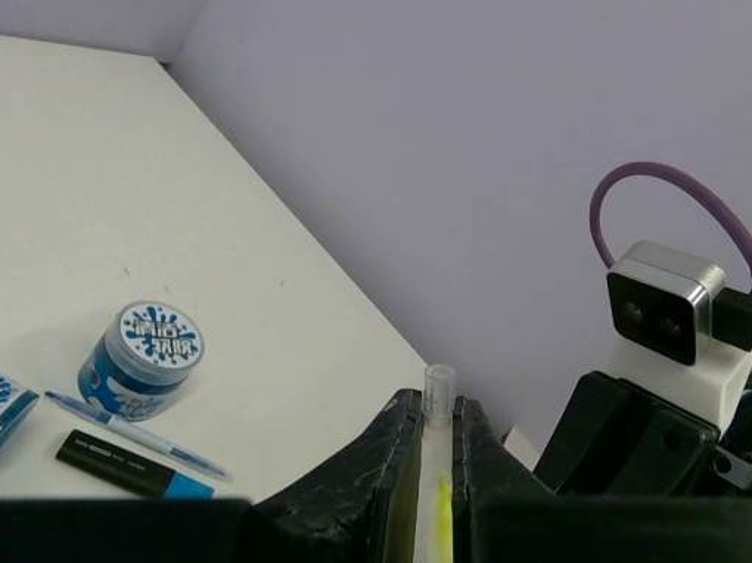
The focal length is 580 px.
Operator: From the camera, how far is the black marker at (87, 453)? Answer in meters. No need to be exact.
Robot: 0.39 meters
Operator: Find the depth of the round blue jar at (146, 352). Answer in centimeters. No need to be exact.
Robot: 40 centimeters
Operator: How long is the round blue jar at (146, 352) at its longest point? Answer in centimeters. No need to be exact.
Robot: 9 centimeters
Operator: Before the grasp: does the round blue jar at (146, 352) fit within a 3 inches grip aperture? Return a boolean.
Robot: true
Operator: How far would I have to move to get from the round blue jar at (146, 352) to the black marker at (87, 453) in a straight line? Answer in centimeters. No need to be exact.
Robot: 8 centimeters
